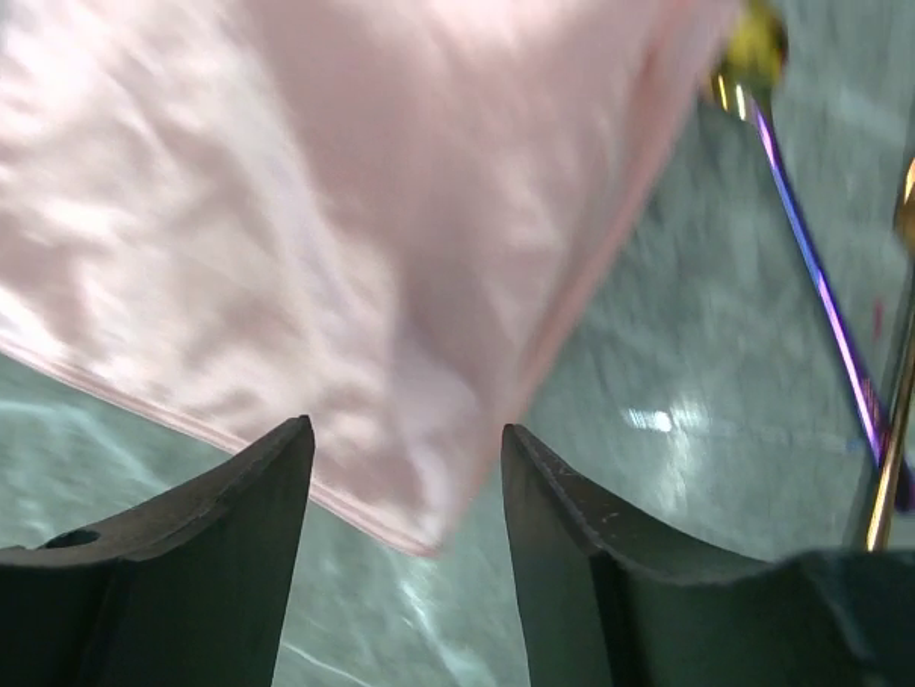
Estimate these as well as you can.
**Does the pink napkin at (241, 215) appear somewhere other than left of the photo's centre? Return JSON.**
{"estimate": "no"}

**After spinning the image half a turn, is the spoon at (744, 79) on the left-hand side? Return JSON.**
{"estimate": "yes"}

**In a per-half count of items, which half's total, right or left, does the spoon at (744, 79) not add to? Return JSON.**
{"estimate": "left"}

